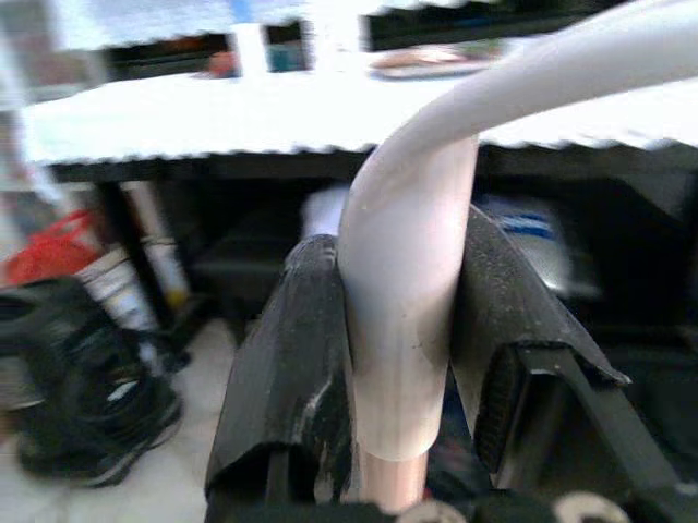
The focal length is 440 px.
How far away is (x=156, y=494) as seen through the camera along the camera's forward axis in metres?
0.89

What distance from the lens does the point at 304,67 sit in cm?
82.6

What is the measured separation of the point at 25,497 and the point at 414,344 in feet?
3.84

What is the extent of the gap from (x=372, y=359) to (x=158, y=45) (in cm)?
107.4

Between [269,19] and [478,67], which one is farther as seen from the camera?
[269,19]

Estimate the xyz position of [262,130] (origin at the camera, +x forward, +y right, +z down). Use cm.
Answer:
(70.0, -14.0, -20.0)

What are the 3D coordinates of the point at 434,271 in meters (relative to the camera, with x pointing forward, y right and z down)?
(0.069, 0.013, 0.003)

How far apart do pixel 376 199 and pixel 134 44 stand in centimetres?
115.0

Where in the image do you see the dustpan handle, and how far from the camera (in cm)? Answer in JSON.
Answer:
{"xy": [409, 316], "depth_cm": 7.3}

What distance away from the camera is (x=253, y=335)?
2.56 inches

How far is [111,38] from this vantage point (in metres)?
1.01

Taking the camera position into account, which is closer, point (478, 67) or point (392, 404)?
point (392, 404)

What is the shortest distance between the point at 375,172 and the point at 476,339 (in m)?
0.03

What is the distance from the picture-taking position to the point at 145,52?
3.146 ft

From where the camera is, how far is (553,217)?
0.70 m

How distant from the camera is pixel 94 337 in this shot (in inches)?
34.02

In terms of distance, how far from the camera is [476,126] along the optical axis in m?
0.06

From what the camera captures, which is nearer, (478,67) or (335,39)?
(478,67)
